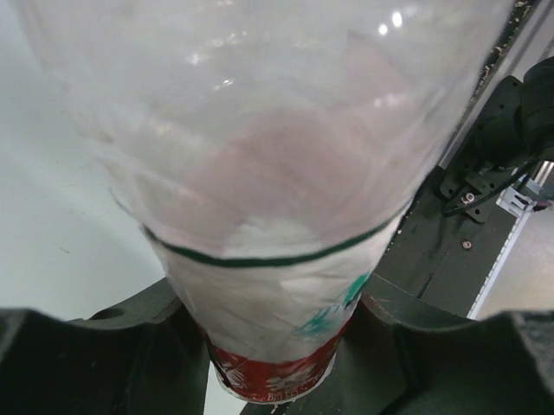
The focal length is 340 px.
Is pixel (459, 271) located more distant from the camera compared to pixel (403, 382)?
Yes
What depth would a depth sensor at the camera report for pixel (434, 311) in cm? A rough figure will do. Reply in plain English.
The camera is separated from pixel (434, 311) by 8 cm.
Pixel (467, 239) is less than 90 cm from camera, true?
Yes
